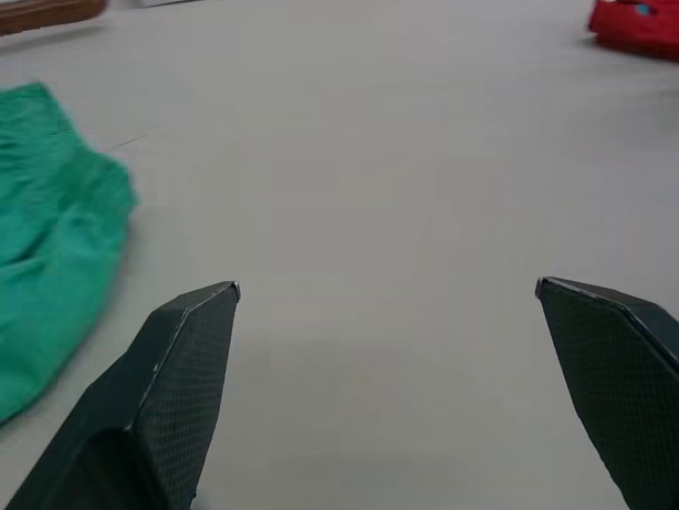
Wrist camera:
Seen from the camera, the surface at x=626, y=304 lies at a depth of 73 millimeters.
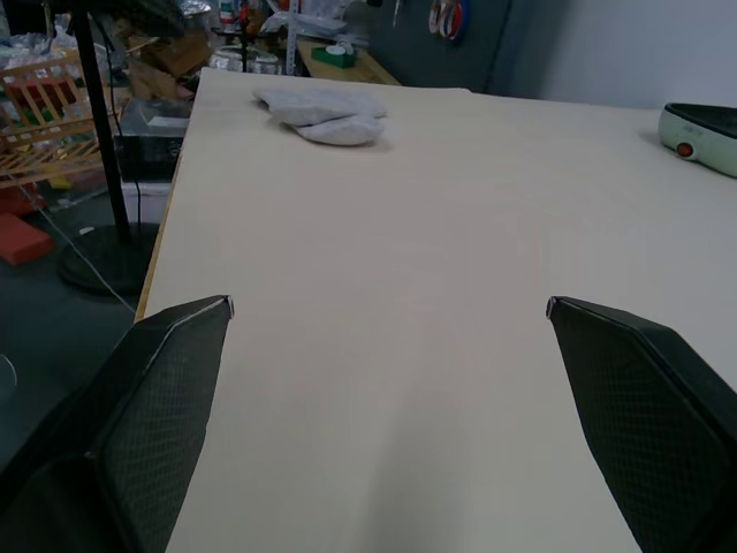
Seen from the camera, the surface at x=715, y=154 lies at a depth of 537 millimeters.
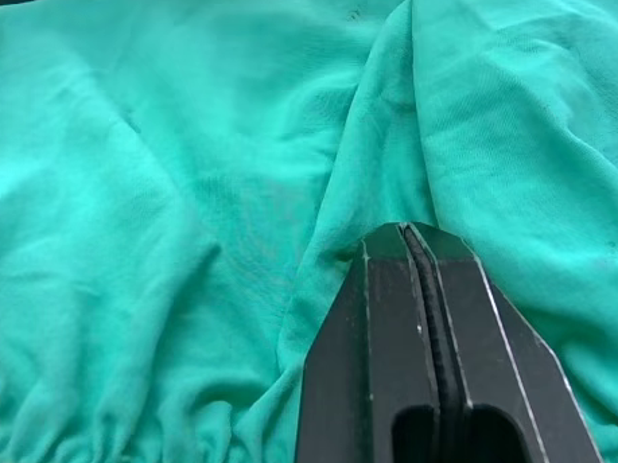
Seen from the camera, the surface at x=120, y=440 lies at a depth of 74 millimeters.
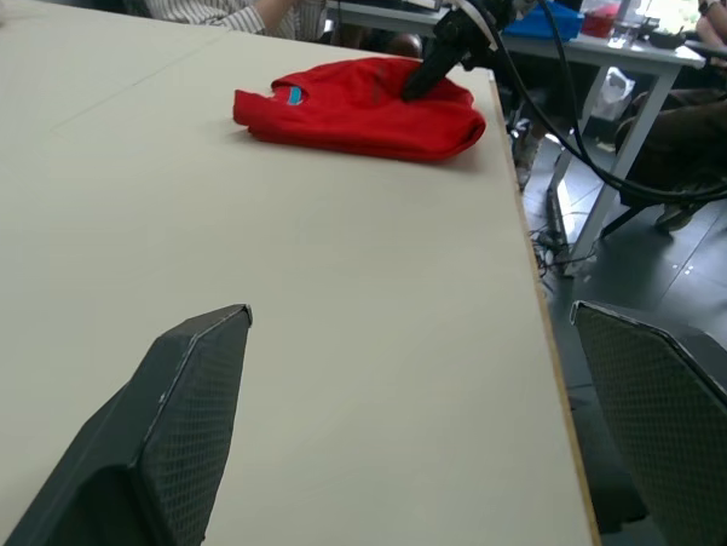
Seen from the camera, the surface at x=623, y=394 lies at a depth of 83 millimeters.
